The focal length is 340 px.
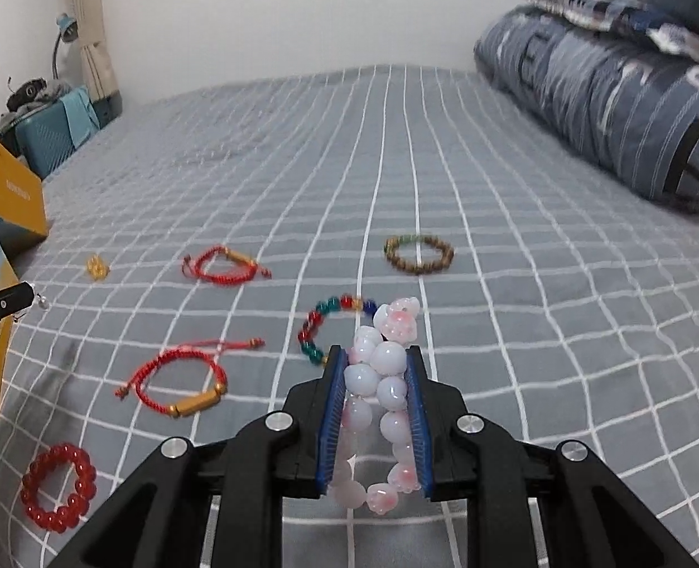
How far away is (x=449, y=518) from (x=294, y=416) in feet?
0.39

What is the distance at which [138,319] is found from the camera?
0.861 ft

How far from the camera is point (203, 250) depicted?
0.34m

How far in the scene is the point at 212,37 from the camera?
0.94 meters

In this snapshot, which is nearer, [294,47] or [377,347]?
[377,347]

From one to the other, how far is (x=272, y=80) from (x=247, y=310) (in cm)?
107.0

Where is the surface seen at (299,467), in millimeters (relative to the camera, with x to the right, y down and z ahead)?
(-11, 39, 66)

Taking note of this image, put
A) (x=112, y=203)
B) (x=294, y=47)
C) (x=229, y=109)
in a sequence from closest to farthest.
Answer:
(x=112, y=203)
(x=229, y=109)
(x=294, y=47)

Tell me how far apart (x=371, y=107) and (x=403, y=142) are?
0.27m

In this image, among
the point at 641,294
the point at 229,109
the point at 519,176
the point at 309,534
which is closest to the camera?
the point at 309,534

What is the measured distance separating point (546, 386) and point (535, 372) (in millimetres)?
13

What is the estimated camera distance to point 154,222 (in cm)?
41.7

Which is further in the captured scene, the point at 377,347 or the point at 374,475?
the point at 374,475

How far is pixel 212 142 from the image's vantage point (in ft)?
2.34

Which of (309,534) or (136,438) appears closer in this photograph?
(309,534)

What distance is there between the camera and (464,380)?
0.20 meters

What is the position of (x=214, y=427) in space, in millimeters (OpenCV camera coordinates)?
(-84, 88, 188)

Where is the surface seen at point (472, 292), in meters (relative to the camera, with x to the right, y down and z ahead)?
(0.096, 0.007, 0.257)

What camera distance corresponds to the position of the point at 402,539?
133 millimetres

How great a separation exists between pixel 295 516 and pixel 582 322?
0.772ft

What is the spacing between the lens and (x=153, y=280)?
30.4cm

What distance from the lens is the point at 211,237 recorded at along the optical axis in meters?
0.36

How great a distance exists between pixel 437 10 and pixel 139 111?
3.768ft
